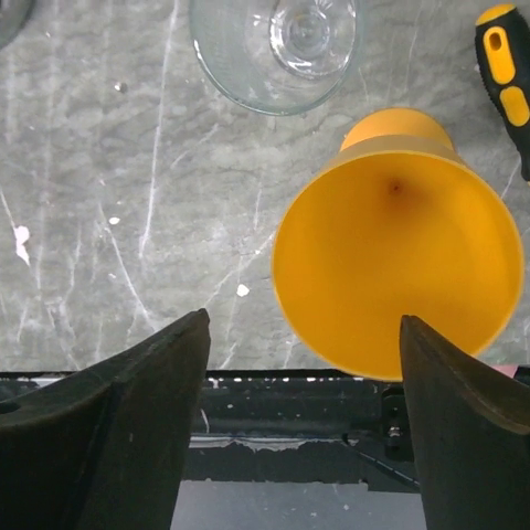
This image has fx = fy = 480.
Input: how much distance between gripper fingers and the screwdriver
Use m. Just the number.
Output: 0.193
